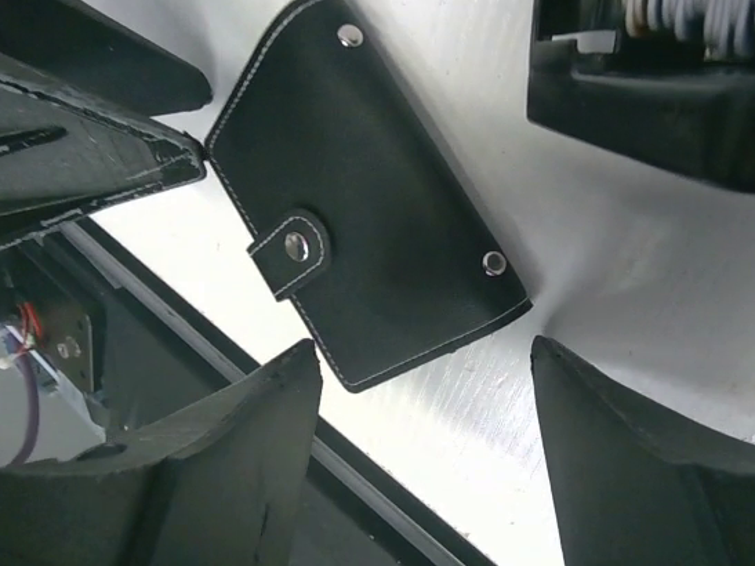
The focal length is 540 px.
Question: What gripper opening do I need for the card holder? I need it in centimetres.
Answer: 10.6cm

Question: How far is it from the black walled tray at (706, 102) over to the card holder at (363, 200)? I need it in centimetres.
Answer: 11.4cm

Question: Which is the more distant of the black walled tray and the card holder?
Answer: the card holder

